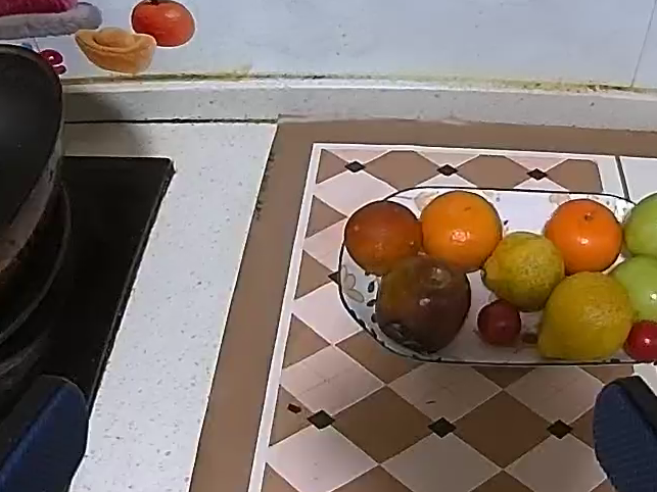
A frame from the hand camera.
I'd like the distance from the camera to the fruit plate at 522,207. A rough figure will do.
50 cm
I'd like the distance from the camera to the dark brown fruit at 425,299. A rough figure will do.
40 cm
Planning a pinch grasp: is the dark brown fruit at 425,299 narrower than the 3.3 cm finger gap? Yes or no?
No
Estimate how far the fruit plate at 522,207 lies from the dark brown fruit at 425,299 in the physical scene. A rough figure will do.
15 cm
